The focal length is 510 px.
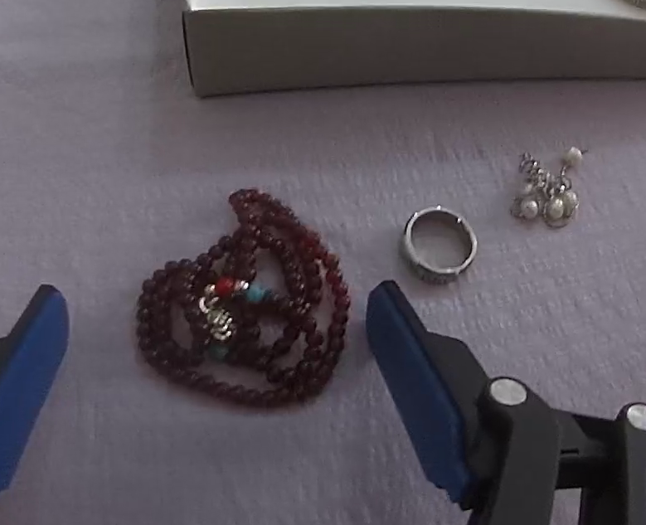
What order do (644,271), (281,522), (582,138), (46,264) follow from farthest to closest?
(582,138), (644,271), (46,264), (281,522)

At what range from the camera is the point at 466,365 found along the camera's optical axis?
90mm

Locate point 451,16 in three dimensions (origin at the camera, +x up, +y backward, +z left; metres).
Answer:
(0.074, -0.144, -0.043)

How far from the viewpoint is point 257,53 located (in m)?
0.145

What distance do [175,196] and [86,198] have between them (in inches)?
1.06

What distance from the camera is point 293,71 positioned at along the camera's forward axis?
155 mm

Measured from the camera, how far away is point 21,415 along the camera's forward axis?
0.256ft

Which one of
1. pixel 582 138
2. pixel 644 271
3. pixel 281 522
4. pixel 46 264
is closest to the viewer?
pixel 281 522

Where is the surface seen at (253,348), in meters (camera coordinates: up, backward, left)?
(-0.021, -0.119, 0.016)

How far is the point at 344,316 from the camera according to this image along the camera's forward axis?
0.127 metres

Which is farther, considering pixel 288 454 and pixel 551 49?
pixel 551 49

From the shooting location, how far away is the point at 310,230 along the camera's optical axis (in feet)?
0.459

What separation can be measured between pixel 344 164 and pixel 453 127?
0.043m

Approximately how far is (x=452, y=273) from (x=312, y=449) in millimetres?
58

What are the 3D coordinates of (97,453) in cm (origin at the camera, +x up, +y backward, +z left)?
(-4.7, -10.6, 5.0)

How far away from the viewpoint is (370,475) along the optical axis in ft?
0.369

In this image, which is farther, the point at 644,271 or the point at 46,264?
the point at 644,271

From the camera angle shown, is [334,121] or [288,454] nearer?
[288,454]

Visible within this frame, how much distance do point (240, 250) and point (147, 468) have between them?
59 mm

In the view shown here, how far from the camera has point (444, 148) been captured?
16.0 cm

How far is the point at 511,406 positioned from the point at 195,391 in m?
0.072

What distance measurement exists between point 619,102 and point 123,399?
0.211 meters

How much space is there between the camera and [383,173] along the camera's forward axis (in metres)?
0.152
